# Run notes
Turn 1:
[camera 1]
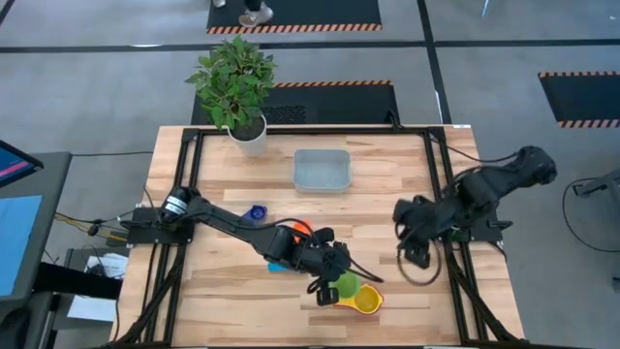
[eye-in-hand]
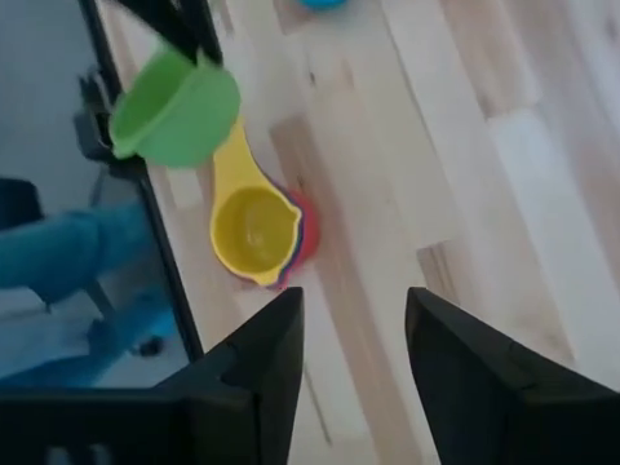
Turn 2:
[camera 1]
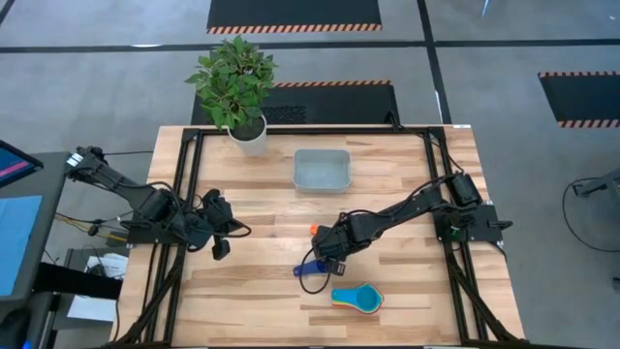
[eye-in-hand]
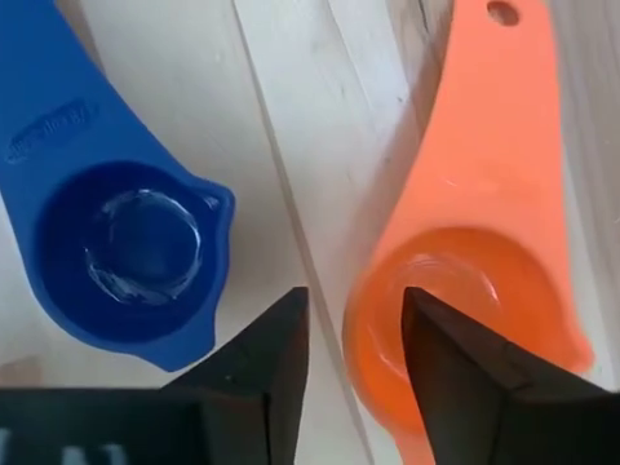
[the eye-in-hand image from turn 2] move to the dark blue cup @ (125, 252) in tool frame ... Left 7 cm, up 1 cm and forward 2 cm
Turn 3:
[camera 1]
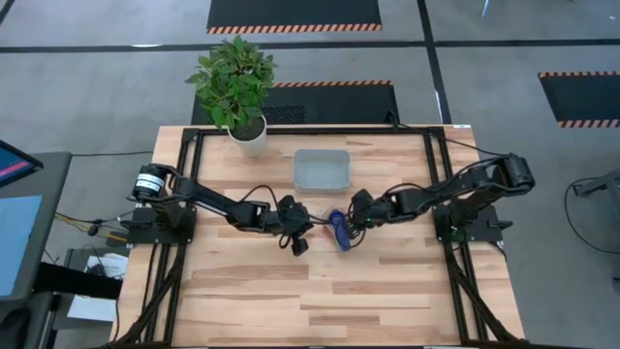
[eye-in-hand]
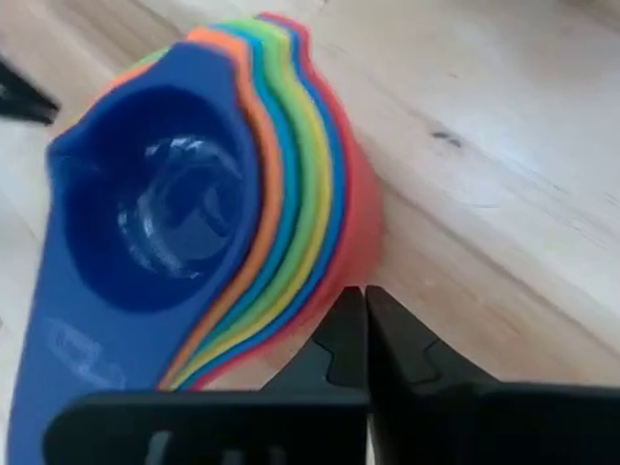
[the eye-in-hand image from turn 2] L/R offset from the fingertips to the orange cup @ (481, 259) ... Right 4 cm
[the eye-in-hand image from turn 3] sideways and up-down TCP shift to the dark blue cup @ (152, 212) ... Left 5 cm and up 2 cm
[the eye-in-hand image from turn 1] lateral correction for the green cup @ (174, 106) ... Left
